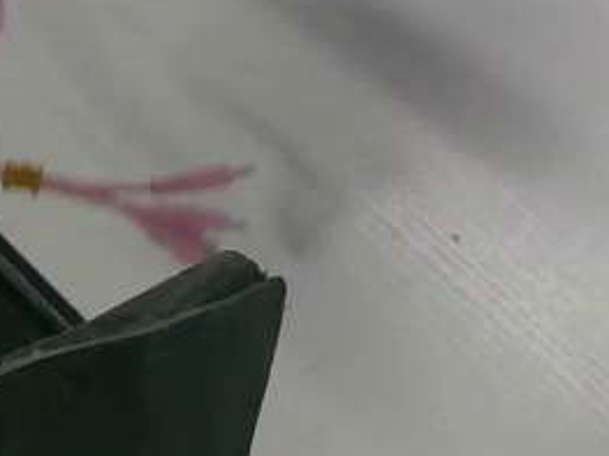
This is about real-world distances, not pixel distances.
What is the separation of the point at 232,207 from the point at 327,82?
7.1cm

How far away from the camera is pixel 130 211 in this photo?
48.8 cm

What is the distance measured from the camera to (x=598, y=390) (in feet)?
1.23

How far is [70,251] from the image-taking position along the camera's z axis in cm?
50.7

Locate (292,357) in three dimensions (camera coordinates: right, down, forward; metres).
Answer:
(-0.002, 0.055, 0.446)

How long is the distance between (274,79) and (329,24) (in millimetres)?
36

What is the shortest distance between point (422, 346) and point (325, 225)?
0.07m

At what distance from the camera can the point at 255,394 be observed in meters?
0.15

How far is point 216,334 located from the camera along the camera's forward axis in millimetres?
131

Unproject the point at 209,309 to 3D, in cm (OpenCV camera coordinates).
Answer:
(-1.1, 1.0, 12.8)

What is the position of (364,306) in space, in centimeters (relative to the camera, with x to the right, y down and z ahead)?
(2.7, 3.3, 42.7)

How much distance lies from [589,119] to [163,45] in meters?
0.20

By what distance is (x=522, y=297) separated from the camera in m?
0.39

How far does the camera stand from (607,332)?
1.220ft

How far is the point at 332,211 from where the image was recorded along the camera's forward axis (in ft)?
1.42

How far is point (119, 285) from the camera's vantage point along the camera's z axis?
493 millimetres
